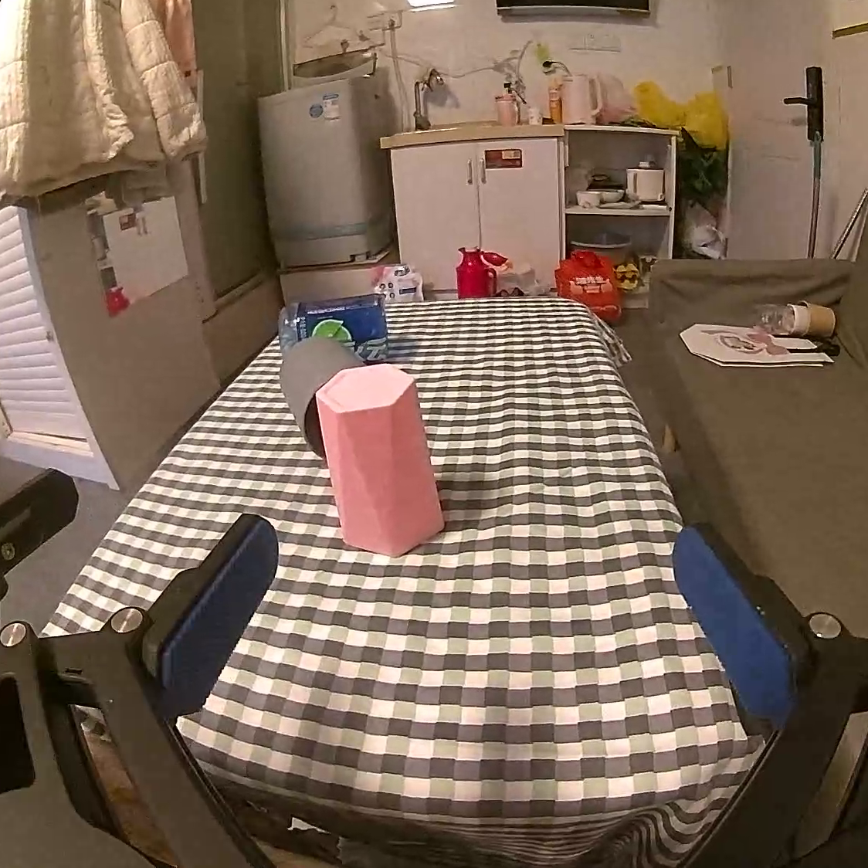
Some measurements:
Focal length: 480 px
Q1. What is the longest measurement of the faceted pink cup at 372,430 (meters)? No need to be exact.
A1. 0.11 metres

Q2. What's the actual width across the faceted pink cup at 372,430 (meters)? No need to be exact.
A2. 0.05 metres

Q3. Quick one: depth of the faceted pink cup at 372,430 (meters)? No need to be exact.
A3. 0.23 metres

